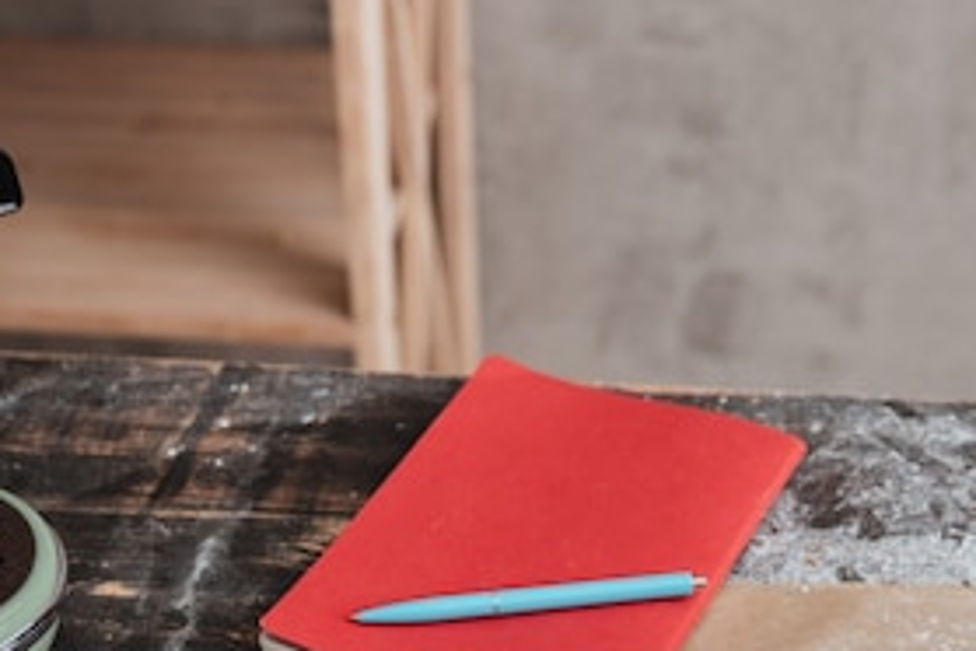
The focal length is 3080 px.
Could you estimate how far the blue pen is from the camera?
Estimated at 1131 millimetres.
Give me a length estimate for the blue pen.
My estimate is 129 millimetres.
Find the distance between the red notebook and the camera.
1180 millimetres from the camera.
